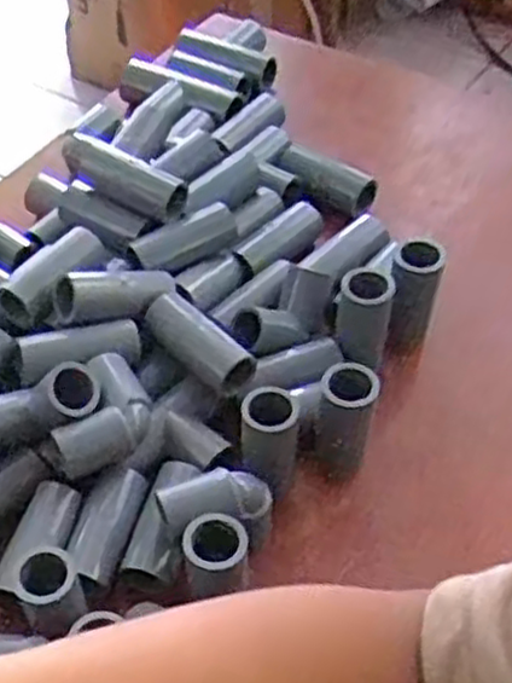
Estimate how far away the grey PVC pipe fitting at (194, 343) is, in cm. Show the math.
Edge pixels: (150, 303), (244, 383)
Physical size ≈ 7.2 cm
Size in the image = √((244 − 150)² + (383 − 303)²) = 123 px
Focal length ≈ 890 px
Distance from the camera = focal length × physical size / size in the image = 890 × 7.2 / 123 = 52.1 cm
